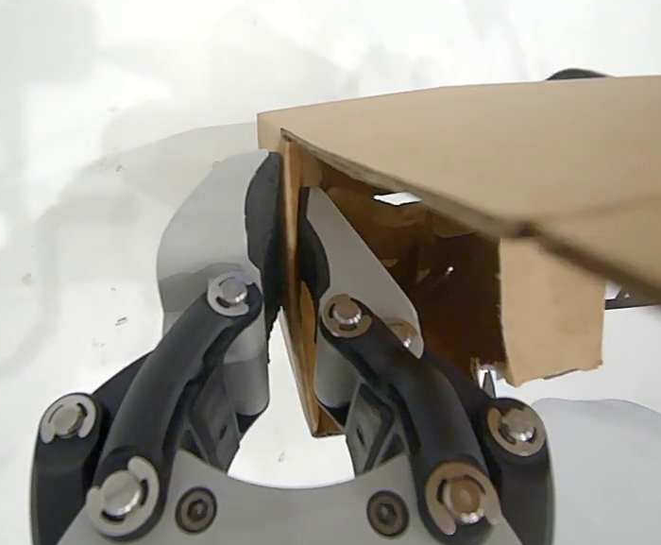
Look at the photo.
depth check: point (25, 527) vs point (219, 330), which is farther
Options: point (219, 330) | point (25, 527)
point (25, 527)
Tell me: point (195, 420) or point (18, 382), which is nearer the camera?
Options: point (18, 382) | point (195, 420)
point (195, 420)
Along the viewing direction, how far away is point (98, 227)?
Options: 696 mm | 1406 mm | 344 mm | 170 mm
170 mm
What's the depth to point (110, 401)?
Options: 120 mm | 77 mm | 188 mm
77 mm
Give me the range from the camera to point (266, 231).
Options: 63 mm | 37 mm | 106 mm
106 mm
